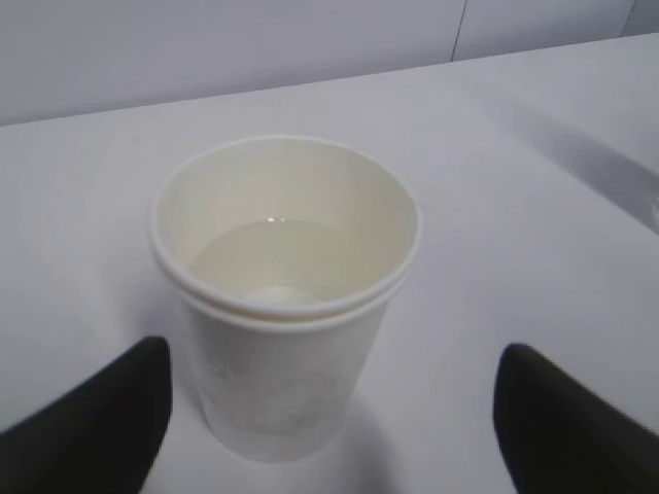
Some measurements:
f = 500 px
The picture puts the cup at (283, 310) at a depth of 115 mm.
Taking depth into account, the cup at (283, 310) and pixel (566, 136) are 340 mm apart.
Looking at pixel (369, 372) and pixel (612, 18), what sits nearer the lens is pixel (369, 372).
